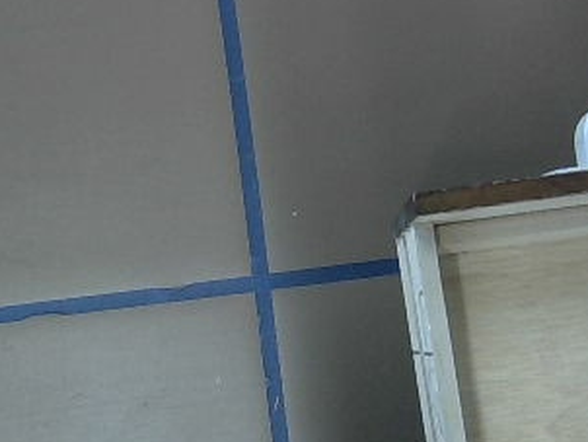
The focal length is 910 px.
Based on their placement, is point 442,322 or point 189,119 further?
point 189,119

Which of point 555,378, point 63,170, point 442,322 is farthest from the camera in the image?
point 63,170

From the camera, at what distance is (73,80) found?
539 mm

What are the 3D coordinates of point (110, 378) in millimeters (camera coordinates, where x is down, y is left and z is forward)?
(95, 111, 539)

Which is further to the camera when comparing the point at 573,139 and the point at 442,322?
the point at 573,139

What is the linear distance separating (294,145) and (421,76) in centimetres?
8.4

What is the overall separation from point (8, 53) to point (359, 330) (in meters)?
0.266

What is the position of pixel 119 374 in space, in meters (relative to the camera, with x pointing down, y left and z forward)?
(0.093, 0.105, 0.540)

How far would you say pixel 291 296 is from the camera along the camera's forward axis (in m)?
0.542

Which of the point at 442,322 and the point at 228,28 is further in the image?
the point at 228,28

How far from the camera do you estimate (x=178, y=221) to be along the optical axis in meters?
0.540

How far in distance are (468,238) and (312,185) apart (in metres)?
0.143

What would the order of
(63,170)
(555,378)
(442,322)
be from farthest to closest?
(63,170)
(555,378)
(442,322)

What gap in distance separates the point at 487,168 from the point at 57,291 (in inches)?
10.44

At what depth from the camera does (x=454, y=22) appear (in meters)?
0.544

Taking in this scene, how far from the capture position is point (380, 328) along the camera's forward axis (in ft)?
1.781

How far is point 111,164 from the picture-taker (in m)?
0.539

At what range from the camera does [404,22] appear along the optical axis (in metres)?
0.543

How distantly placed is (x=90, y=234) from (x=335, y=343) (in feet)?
0.526

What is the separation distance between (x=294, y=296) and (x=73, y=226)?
0.457ft

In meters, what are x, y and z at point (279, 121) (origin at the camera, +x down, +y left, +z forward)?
(-0.058, 0.009, 0.542)

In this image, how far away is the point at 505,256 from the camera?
0.439 meters

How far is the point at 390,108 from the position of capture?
543mm
